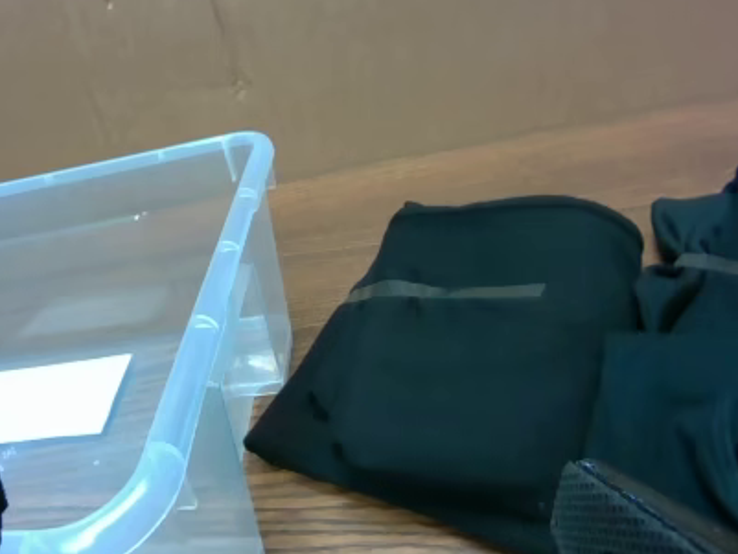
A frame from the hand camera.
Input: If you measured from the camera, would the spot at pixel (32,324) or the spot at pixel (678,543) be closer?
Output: spot at pixel (678,543)
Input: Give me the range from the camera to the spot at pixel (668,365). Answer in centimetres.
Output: 28.0
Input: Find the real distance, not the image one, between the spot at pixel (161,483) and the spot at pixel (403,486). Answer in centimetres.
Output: 14.8
